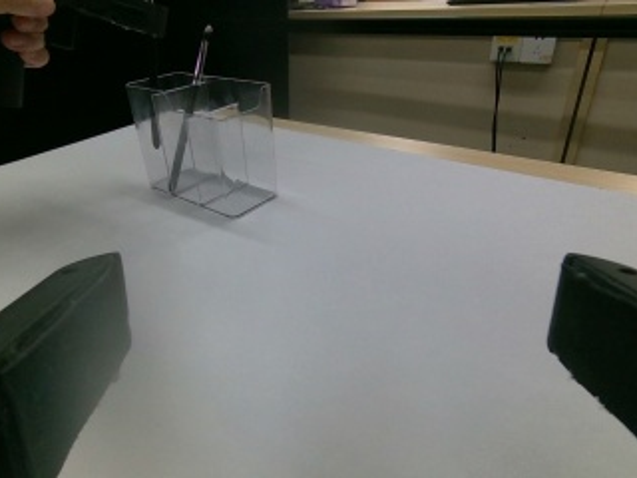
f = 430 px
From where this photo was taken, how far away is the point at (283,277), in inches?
11 inches
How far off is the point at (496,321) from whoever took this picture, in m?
0.25 metres
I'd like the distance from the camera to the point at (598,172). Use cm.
47 centimetres
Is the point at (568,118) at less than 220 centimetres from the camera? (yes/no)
yes
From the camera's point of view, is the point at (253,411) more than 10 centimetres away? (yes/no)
yes
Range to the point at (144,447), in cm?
19 centimetres
